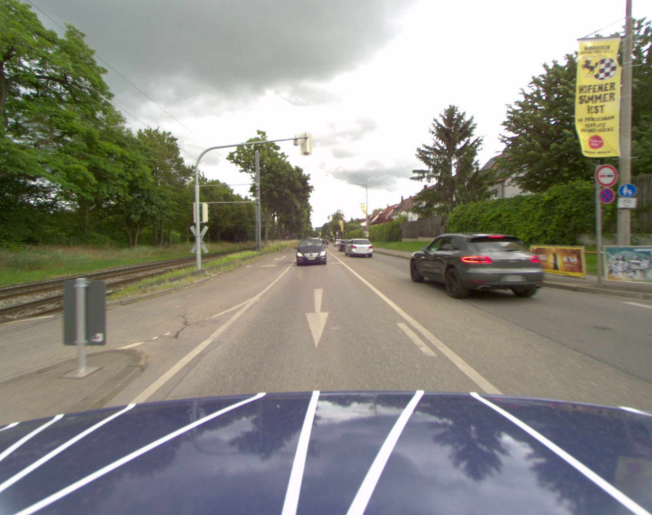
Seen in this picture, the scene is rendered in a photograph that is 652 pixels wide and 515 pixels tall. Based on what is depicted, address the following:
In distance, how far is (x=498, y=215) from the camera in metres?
18.6

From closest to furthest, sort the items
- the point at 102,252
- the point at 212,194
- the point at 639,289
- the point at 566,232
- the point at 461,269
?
1. the point at 461,269
2. the point at 639,289
3. the point at 566,232
4. the point at 102,252
5. the point at 212,194

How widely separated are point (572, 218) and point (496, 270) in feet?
38.2

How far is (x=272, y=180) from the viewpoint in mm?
34881

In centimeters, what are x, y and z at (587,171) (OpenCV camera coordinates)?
(1374, -457, 1640)

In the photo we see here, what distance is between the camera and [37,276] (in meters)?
15.2

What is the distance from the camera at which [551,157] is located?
18186 mm

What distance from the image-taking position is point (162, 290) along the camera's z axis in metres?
10.00

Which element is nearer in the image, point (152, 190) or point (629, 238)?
point (629, 238)

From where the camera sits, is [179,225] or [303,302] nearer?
[303,302]

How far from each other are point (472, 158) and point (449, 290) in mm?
23956

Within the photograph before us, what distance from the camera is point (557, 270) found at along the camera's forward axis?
5619 millimetres

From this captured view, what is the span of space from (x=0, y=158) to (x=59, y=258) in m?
6.02

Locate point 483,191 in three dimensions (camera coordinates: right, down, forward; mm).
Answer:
(14882, -6308, 29307)

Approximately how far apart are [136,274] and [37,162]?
7.57 meters

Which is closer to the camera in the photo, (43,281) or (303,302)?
(303,302)

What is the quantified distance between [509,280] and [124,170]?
29.1 m

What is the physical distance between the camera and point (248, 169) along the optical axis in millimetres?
37056

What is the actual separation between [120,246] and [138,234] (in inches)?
82.2

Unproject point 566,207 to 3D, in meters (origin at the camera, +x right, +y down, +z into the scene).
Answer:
(10.65, -2.25, 13.88)

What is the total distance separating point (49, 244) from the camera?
2162 cm

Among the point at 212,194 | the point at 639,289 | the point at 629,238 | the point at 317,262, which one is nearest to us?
the point at 639,289

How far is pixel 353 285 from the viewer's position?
410 inches
